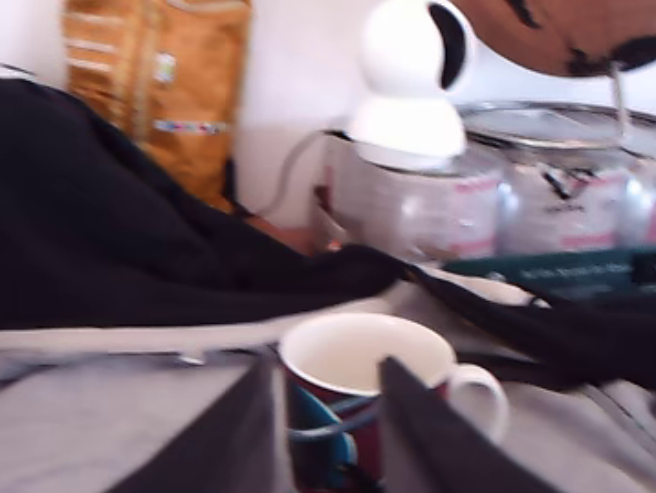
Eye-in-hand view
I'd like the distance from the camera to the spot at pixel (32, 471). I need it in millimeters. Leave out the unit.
411
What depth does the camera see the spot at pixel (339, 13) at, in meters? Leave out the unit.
0.765
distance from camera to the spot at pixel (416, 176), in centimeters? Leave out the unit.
57.8
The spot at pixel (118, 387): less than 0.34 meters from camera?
No
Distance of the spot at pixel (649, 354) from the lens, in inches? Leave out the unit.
19.5
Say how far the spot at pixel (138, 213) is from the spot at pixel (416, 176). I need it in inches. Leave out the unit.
7.6
